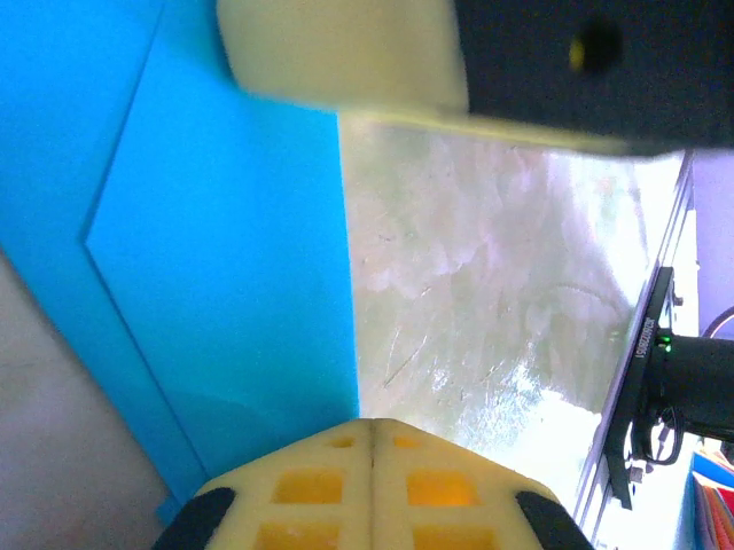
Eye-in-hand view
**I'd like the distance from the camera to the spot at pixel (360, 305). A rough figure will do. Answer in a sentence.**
From where the picture was taken, the spot at pixel (360, 305) is about 10 centimetres away.

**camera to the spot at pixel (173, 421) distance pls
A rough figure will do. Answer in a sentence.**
Along the camera's viewing axis, the spot at pixel (173, 421) is 7 centimetres out.

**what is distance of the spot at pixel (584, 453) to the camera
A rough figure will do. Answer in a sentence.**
From the lens, the spot at pixel (584, 453) is about 24 centimetres away.

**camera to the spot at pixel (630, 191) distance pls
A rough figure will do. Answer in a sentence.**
The distance from the camera to the spot at pixel (630, 191) is 29 centimetres.

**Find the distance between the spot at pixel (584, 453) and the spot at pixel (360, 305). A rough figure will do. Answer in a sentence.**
distance from the spot at pixel (584, 453) to the spot at pixel (360, 305) is roughly 20 centimetres

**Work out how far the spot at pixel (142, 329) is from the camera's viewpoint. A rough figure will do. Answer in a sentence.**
The spot at pixel (142, 329) lies at roughly 6 centimetres from the camera.

